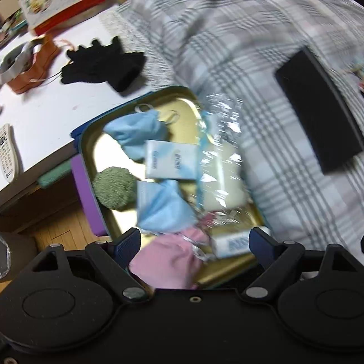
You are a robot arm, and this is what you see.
the white table at 46,118 distance from the pink cloth at 166,260: 38.5 centimeters.
the green pom-pom at 114,187 camera distance: 26.4 centimeters.
farther from lens, the brown bag at 37,67 or the pink cloth at 166,260: The brown bag.
the gold tin tray at 186,101 distance from viewpoint: 32.6 centimeters.
camera proximity the spot at pixel 244,86 vs the white table at 46,118: The spot at pixel 244,86.
